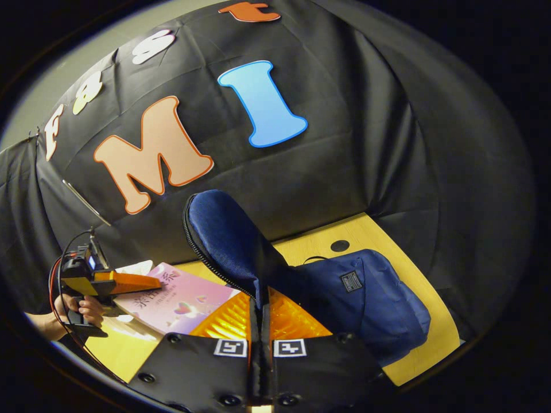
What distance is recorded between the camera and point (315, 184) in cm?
50.1

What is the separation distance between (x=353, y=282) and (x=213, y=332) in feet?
0.985

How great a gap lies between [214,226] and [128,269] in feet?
1.857

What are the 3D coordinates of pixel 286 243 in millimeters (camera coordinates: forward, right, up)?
(579, 35, -135)

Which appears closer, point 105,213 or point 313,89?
point 313,89

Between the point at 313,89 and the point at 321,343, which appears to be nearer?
the point at 321,343

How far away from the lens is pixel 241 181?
1.608 feet

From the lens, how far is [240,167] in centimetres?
47.2

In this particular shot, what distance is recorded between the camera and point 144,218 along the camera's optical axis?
0.538m

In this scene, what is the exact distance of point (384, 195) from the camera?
1.663ft

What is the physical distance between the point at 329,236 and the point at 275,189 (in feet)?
0.748

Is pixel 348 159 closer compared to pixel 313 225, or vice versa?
pixel 348 159

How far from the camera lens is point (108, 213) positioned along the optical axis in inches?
20.43

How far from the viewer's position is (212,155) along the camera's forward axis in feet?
1.481

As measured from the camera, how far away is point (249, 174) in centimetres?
48.2

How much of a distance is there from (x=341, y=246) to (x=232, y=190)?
352 mm

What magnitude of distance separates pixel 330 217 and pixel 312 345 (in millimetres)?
526

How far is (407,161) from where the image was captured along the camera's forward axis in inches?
17.26

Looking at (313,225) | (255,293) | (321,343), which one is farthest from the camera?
(313,225)

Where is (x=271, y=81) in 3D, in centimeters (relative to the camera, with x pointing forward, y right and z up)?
(37.1, -0.4, 36.5)

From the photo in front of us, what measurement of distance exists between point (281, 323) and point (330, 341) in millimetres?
35

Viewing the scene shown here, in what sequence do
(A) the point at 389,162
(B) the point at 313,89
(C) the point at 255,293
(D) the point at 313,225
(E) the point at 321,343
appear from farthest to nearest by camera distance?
(D) the point at 313,225 > (A) the point at 389,162 > (B) the point at 313,89 > (C) the point at 255,293 > (E) the point at 321,343

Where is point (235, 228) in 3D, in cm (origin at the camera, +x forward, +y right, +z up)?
(14.2, -3.2, -1.9)
